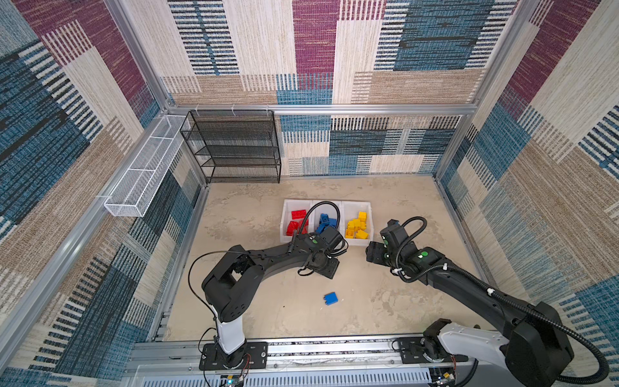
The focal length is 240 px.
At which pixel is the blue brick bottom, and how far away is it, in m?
(330, 298), 0.852 m
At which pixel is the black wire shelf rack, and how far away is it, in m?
(230, 146), 1.118 m
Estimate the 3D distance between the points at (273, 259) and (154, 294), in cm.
62.0
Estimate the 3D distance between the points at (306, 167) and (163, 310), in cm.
83.5
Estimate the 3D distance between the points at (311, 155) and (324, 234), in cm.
55.0
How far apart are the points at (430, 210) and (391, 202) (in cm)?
17.4
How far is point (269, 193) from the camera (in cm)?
117.1
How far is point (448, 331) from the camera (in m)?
0.630
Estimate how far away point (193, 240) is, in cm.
102.1
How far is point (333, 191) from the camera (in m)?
1.177
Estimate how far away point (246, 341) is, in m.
0.655
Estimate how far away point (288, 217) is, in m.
1.069
